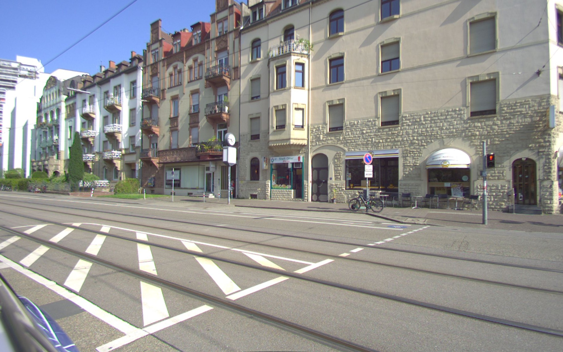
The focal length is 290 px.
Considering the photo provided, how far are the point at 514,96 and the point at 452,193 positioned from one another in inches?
228

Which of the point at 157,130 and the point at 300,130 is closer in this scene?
the point at 300,130

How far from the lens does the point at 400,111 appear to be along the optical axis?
61.4 feet

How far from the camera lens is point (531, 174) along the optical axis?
15.1 meters

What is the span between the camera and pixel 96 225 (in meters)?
10.0

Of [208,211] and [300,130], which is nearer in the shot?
[208,211]

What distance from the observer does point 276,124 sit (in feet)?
75.8

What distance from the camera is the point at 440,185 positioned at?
57.7 feet

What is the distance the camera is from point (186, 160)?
3111 cm

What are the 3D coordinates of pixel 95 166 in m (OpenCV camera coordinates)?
(-26.67, -1.17, 42.93)

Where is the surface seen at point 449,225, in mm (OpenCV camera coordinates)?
(7104, 2014, 12088)

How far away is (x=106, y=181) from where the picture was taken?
4146 cm

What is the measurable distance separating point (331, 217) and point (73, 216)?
39.4ft

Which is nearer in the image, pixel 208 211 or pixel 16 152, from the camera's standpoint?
pixel 208 211

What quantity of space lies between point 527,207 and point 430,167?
4.83 m

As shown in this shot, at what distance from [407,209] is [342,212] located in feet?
12.7

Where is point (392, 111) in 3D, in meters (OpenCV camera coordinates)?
(7.55, -4.01, 19.17)

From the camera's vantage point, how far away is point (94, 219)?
11.9 m

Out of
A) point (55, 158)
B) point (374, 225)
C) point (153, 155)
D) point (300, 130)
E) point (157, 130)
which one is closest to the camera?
point (374, 225)

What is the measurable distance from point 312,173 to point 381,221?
9.66 meters

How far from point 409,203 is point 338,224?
28.3 feet

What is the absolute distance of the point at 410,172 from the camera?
18185 mm

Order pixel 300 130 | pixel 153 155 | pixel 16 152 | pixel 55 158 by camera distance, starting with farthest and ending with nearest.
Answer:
pixel 16 152
pixel 55 158
pixel 153 155
pixel 300 130
